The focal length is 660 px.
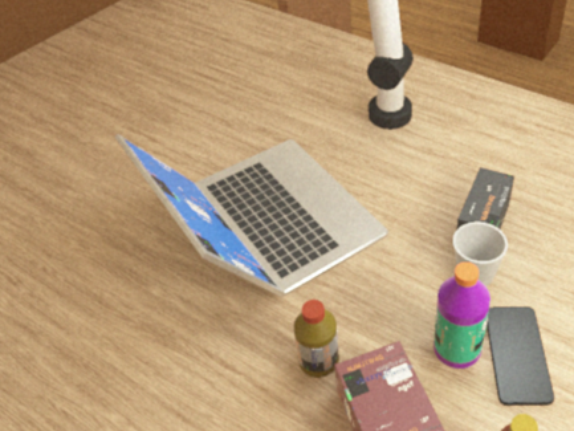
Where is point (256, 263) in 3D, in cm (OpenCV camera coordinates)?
(-4.5, 7.4, 106.2)

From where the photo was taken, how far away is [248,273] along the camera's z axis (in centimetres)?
96.9

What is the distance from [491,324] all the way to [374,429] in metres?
0.259

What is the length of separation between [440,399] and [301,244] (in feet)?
1.117

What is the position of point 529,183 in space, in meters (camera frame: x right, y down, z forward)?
(0.443, -0.056, 1.160)

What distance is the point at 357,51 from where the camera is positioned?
4.991 feet

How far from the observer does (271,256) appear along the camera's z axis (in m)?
1.091

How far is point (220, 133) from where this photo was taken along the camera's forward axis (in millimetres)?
1350

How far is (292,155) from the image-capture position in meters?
1.261

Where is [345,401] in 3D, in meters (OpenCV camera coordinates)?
(0.078, 0.240, 0.879)

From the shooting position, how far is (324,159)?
1.262 m

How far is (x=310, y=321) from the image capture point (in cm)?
87.4

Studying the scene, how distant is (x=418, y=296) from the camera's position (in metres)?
1.018

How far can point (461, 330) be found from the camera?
860 millimetres
